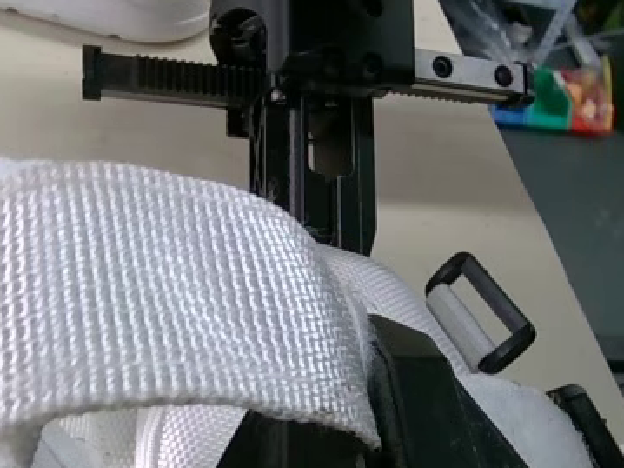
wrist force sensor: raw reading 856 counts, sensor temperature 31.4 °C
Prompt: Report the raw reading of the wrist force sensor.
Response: The wrist force sensor's raw reading is 856 counts.

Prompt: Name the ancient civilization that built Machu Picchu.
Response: Machu Picchu was built by the Inca civilization.

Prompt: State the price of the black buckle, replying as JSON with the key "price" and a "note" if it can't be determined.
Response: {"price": null, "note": "The price can't be told from the photo."}

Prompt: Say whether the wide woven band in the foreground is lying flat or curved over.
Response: curved over

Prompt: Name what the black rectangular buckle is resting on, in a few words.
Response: a pale tabletop

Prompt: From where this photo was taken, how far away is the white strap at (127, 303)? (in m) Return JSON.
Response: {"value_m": 0.060}

